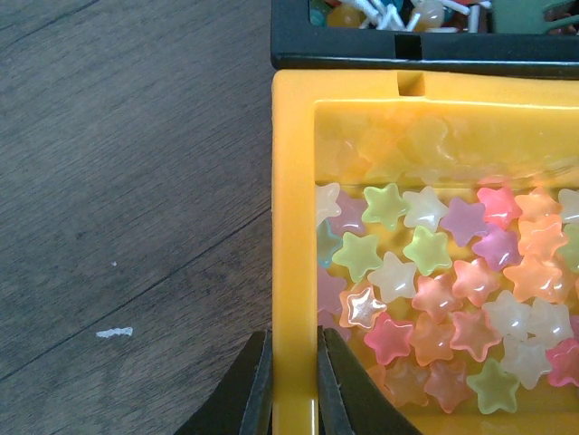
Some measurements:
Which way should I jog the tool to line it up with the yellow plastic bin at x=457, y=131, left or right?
Right

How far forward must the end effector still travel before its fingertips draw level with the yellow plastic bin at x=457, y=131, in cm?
3.4 cm

